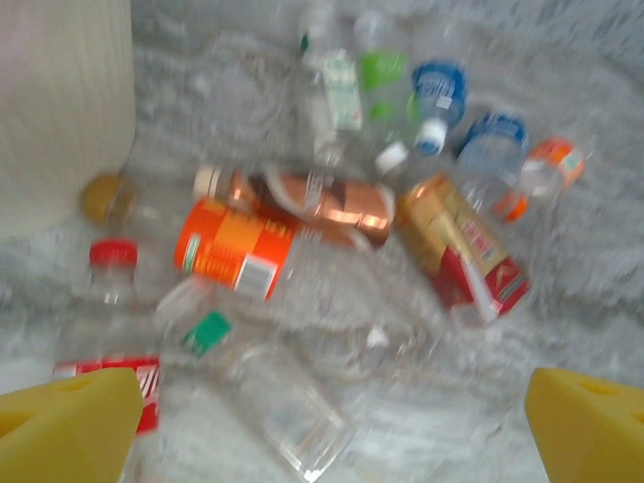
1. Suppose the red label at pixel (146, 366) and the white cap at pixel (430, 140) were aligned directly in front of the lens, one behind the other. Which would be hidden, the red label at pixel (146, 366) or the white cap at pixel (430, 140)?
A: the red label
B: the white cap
B: the white cap
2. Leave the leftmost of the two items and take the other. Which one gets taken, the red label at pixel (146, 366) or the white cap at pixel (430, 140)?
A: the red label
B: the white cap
B: the white cap
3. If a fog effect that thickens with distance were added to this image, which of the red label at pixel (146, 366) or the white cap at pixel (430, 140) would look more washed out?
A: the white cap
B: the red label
A: the white cap
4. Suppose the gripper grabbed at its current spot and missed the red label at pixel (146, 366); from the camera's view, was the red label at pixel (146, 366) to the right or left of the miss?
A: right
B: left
B: left
